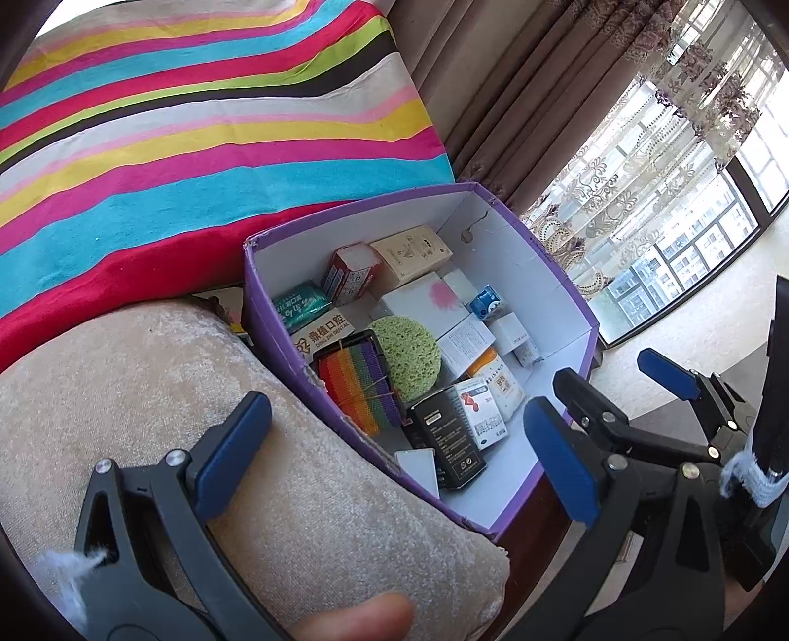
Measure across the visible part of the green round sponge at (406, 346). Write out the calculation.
Actual span ~ 7.4 cm
Edge pixels: (394, 316), (426, 392)
Span in pixels = sqrt((426 - 394)**2 + (392 - 316)**2) = 82 px
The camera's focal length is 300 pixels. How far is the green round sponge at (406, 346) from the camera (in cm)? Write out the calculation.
Depth = focal length * actual span / span in pixels = 300 * 7.4 / 82 = 27.1 cm
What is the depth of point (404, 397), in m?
0.251
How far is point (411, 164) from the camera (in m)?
0.324
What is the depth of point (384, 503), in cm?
10.2
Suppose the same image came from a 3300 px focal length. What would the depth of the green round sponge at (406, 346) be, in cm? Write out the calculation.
Depth = focal length * actual span / span in pixels = 3300 * 7.4 / 82 = 297.8 cm
